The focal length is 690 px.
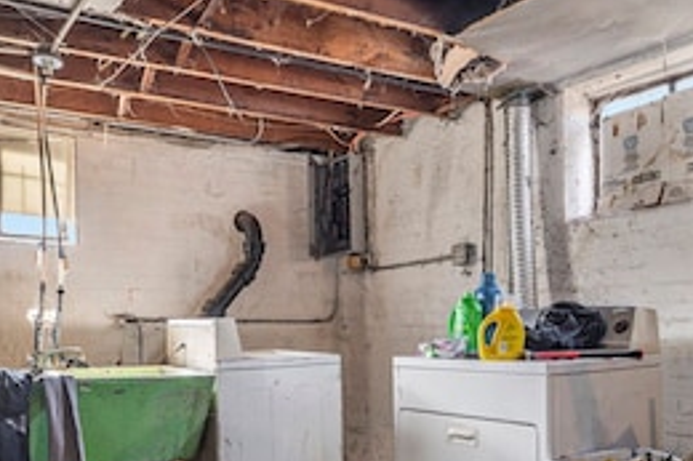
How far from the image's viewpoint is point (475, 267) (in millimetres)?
4171

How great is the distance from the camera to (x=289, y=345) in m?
4.99

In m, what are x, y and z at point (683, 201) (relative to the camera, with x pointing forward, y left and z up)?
(3.31, -1.47, 0.10)

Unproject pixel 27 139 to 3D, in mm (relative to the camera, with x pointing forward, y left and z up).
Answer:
(4205, 1981, 541)

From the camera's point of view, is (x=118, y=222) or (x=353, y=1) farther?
(x=118, y=222)

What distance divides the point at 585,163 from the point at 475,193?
2.18 feet

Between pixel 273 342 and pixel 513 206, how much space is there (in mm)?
2017

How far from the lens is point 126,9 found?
293cm

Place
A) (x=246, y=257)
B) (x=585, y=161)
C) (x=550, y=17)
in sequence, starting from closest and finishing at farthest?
(x=550, y=17)
(x=585, y=161)
(x=246, y=257)

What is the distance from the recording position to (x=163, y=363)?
392 cm

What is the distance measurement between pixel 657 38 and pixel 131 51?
7.68ft

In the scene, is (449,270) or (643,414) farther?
(449,270)

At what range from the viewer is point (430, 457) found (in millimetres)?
2736

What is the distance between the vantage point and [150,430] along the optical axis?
9.88ft

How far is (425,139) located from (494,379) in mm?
2356

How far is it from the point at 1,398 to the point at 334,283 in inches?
115

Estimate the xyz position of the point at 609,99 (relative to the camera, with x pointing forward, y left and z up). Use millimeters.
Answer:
(3751, -1282, 611)

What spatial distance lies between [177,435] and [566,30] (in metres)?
2.46

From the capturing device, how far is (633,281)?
3401 mm

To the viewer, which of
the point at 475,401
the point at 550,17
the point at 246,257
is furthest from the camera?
the point at 246,257

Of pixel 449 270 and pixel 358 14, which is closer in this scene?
pixel 358 14

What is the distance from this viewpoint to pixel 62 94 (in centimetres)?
395

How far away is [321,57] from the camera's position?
11.1 ft
